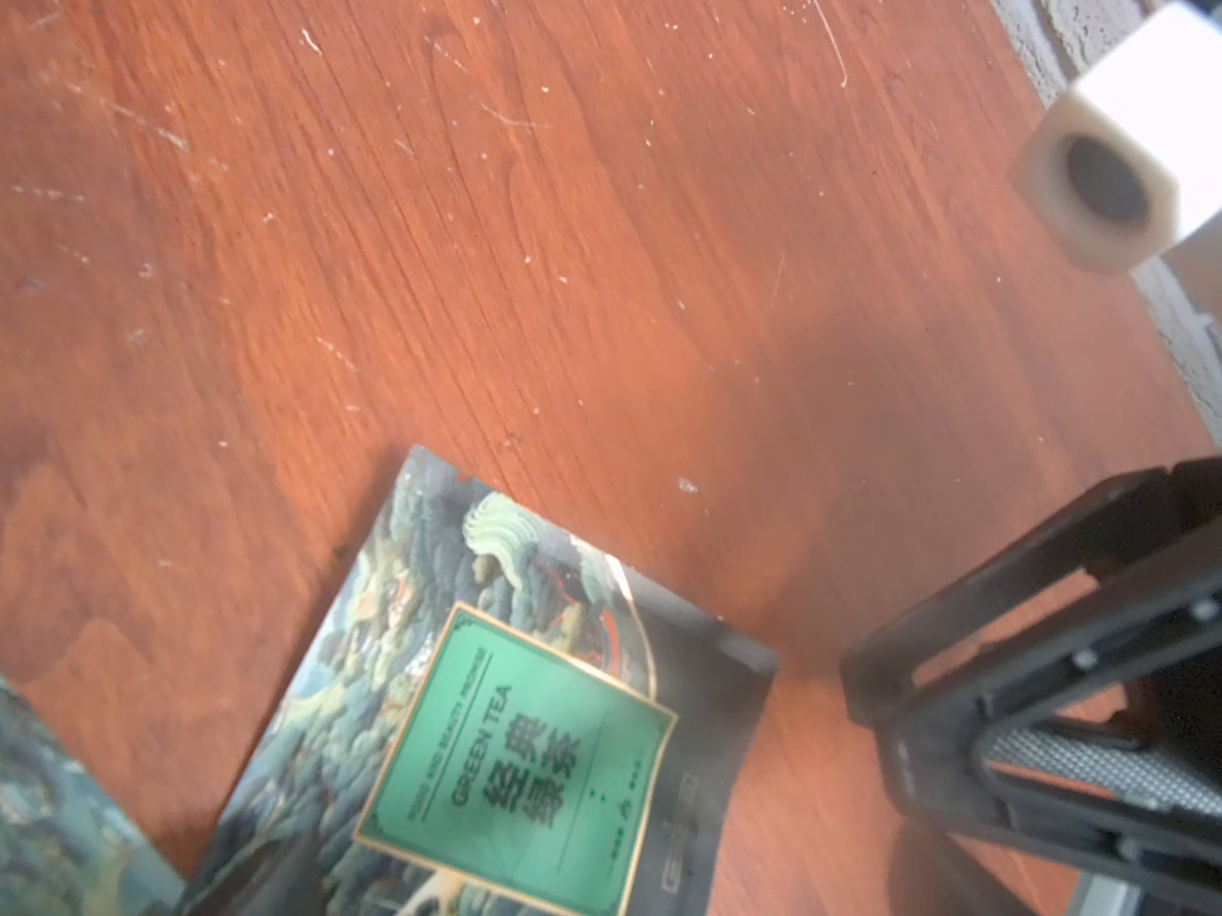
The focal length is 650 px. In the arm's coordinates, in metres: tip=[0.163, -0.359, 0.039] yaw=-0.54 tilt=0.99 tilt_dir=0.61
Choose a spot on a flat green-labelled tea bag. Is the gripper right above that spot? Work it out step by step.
Flat green-labelled tea bag: at (517, 762)
Spot straight below the gripper: (522, 839)
Gap right in the picture ≈ -0.002 m
Gap up in the picture ≈ 0.013 m
Picture right, in the arm's axes = (cos(yaw), sin(yaw)) = (cos(-0.54), sin(-0.54)) = (0.858, -0.514)
Picture up, in the arm's axes = (-sin(yaw), cos(yaw)) = (0.514, 0.858)
Move = gap right * picture right + gap up * picture up = -0.002 * (0.858, -0.514) + 0.013 * (0.514, 0.858) = (0.005, 0.012) m
New position = tip + move = (0.163, -0.359) + (0.005, 0.012) = (0.168, -0.347) m
Length of the move = sqrt(0.005^2 + 0.012^2) = 0.013 m
Lined up (within 0.02 m)? 0.013 < 0.02, so yes
